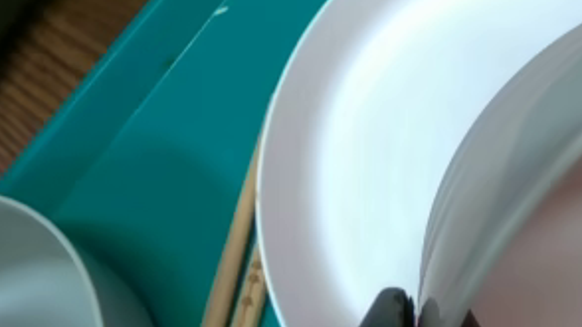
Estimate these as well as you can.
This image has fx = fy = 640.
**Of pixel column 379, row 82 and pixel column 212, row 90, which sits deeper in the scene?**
That's pixel column 212, row 90.

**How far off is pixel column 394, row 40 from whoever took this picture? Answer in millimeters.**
211 mm.

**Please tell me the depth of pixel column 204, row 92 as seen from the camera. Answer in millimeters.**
Maybe 244 mm.

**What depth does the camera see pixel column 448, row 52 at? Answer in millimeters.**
205 mm or so.

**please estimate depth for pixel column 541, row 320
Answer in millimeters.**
About 125 mm from the camera.

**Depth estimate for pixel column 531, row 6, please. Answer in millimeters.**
The camera is 199 mm from pixel column 531, row 6.

